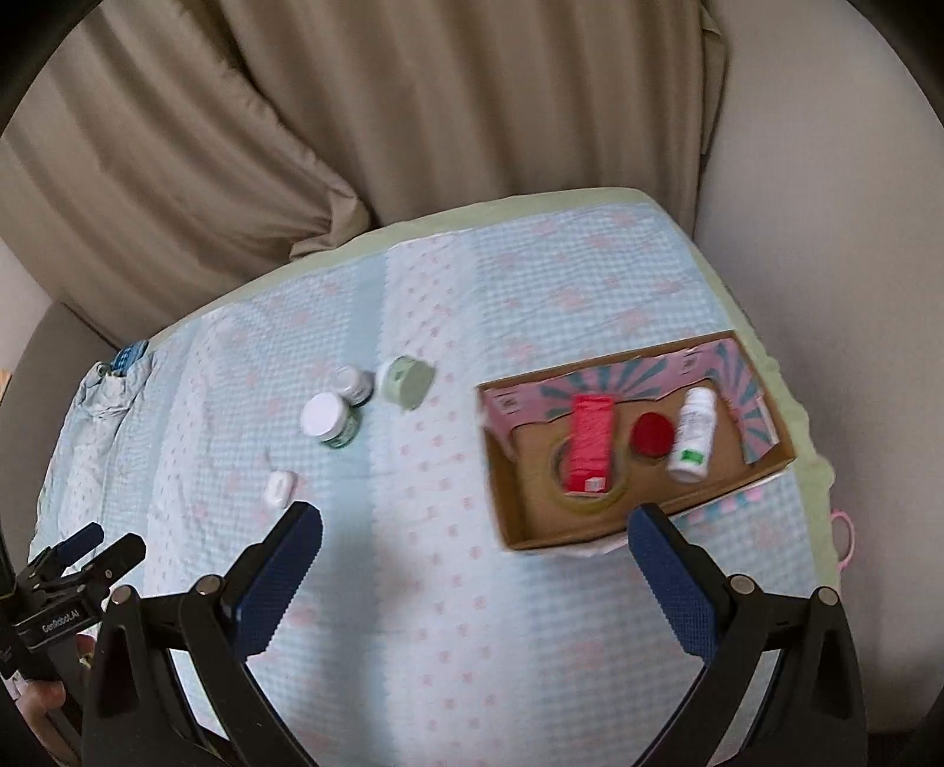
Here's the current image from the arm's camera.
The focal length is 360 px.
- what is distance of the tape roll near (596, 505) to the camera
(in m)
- Maybe 0.369 m.
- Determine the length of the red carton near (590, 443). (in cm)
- Best guess, 10.3 cm.
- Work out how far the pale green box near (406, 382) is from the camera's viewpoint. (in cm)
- It's 46.9 cm away.
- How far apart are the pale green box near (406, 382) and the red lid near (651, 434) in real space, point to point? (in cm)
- Around 31.3 cm.
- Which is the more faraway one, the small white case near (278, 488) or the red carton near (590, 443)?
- That's the small white case.
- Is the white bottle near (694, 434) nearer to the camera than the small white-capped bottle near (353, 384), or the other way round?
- That's the white bottle.
